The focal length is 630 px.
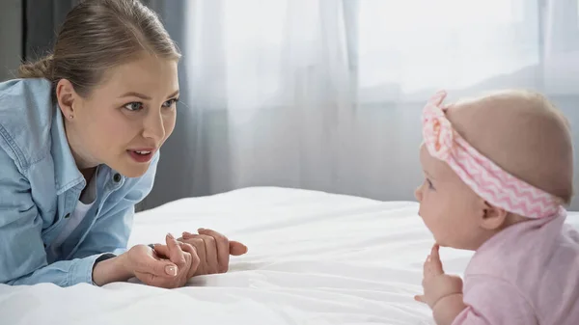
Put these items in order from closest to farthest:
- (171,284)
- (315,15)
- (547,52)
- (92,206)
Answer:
1. (171,284)
2. (92,206)
3. (547,52)
4. (315,15)

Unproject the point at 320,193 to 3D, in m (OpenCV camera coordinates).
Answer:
(0.10, 0.10, 2.02)

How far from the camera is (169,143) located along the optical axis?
2961 millimetres

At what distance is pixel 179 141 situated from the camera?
2.94 metres

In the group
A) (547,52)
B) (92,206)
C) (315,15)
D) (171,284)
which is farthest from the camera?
(315,15)

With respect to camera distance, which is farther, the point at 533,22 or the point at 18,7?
the point at 18,7

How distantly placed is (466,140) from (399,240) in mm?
663

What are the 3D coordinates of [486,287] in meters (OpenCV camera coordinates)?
(0.23, 0.15, 0.73)

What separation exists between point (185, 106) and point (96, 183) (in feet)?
5.22

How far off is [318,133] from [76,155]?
1405 millimetres

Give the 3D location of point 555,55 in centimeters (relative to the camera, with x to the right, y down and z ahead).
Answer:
(86, -35, 206)

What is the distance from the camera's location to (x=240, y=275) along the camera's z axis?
1101 millimetres

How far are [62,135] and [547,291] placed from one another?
3.03 ft

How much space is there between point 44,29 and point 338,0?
1423 millimetres

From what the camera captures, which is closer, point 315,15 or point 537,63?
point 537,63

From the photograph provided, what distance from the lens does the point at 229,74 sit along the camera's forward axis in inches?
110

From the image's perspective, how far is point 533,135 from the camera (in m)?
0.73

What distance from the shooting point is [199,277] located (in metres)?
1.13

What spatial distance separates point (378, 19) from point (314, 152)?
594 mm

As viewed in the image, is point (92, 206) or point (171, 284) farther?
point (92, 206)

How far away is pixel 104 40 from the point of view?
4.03ft

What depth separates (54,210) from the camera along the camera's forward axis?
1252 mm

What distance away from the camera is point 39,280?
1.13 metres
